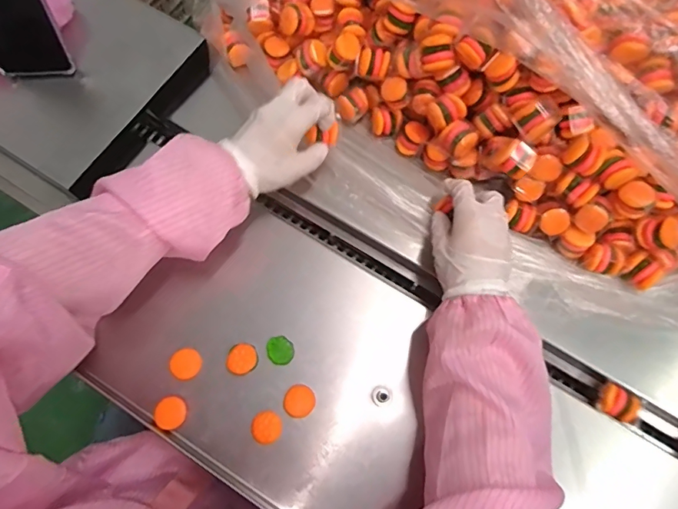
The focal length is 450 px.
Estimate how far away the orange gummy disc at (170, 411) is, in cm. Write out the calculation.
Edge pixels: (170, 395), (170, 431)
True span ≈ 3.2 cm
Span in pixels = 431 - 395 = 36 px
Depth = focal length * true span / span in pixels = 450 * 3.2 / 36 = 40.0 cm
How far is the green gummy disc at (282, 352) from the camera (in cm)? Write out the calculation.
Edge pixels: (280, 335), (280, 365)
True span ≈ 2.9 cm
Span in pixels = 365 - 335 = 30 px
Depth = focal length * true span / span in pixels = 450 * 2.9 / 30 = 43.5 cm
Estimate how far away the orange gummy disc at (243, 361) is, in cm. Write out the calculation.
Edge pixels: (241, 342), (241, 375)
True span ≈ 3.1 cm
Span in pixels = 375 - 342 = 33 px
Depth = focal length * true span / span in pixels = 450 * 3.1 / 33 = 42.3 cm
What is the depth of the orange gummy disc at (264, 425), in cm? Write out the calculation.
Edge pixels: (266, 410), (266, 444)
True span ≈ 3.1 cm
Span in pixels = 444 - 410 = 34 px
Depth = focal length * true span / span in pixels = 450 * 3.1 / 34 = 41.0 cm
